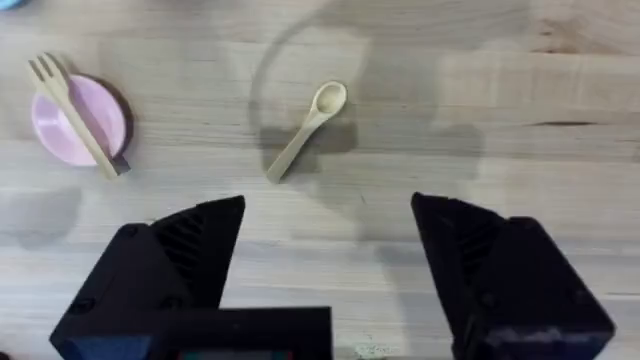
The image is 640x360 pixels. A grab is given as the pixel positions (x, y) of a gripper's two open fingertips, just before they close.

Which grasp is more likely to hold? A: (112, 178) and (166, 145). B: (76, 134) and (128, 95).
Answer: B

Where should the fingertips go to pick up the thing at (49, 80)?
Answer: [[70, 127], [128, 90]]

